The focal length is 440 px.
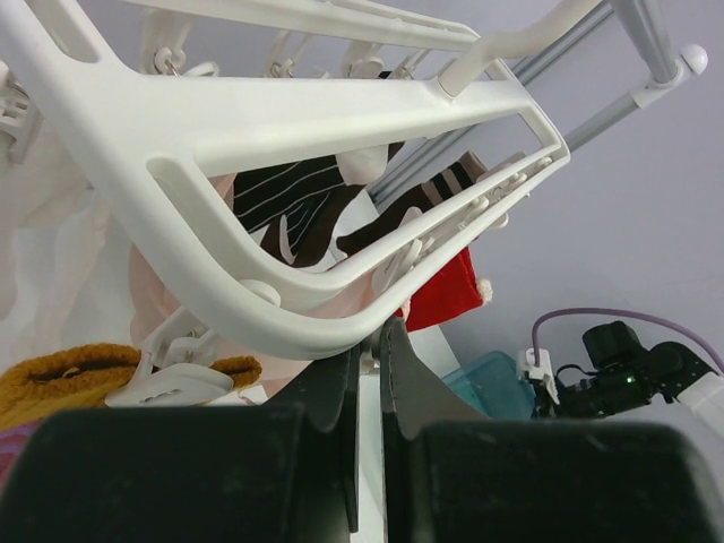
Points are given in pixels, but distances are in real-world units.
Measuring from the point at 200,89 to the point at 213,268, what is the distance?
47 mm

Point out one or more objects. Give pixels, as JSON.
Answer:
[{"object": "orange-yellow sock", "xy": [57, 379]}, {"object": "white clip", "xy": [171, 386]}]

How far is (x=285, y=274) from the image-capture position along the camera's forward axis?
3.69 inches

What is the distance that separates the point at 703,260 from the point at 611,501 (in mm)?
781

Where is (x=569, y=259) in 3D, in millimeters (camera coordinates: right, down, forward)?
(346, -22, 755)

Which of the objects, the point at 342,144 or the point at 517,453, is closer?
the point at 517,453

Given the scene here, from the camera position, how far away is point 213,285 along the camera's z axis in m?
0.082

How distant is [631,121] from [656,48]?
1.391 ft

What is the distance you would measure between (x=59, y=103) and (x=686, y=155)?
2.558 feet

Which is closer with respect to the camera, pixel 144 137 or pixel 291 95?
pixel 144 137

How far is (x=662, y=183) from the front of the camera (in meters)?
0.662

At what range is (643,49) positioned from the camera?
0.307 meters

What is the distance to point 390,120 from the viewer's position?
153mm

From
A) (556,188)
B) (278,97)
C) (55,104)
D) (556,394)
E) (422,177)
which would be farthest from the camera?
(422,177)

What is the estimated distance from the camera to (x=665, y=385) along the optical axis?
1.823 ft

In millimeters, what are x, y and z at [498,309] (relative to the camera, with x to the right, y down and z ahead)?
(249, 71, 842)

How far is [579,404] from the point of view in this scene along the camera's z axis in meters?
0.624

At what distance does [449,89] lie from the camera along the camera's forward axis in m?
0.192
